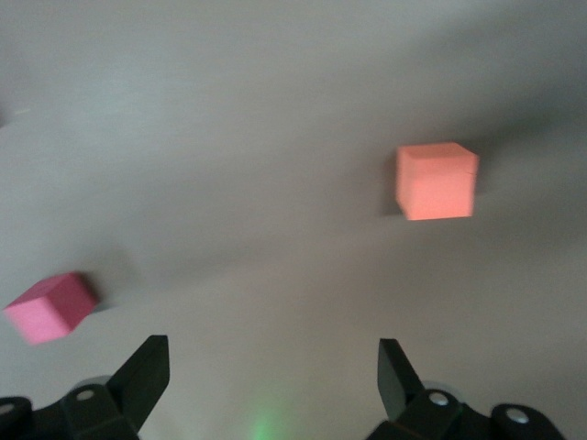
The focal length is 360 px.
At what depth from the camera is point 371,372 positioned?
0.515 metres

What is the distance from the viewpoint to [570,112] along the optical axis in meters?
0.361

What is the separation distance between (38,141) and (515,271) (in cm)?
58.6

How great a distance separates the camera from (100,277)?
18.56 inches

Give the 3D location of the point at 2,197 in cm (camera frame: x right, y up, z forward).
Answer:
(-36.0, 3.2, 43.1)

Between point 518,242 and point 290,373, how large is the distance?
13.93 inches

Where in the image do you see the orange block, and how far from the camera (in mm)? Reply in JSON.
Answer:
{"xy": [437, 181], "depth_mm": 339}

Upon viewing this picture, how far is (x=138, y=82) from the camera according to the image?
36.9 centimetres

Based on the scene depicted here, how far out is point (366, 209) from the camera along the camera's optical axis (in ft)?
1.359

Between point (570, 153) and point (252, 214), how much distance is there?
355 mm

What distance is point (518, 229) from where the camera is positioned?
414mm

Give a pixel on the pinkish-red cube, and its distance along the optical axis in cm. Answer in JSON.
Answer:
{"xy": [50, 306], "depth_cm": 42.5}

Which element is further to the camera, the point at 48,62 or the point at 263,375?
the point at 263,375

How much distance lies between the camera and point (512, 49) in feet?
1.116

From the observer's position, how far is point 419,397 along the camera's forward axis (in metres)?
0.110

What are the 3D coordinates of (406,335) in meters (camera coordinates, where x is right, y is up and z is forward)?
(0.151, -0.153, 0.484)

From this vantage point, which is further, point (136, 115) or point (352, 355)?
point (352, 355)

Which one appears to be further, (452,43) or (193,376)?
(193,376)

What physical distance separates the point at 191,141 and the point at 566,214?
43.4 cm
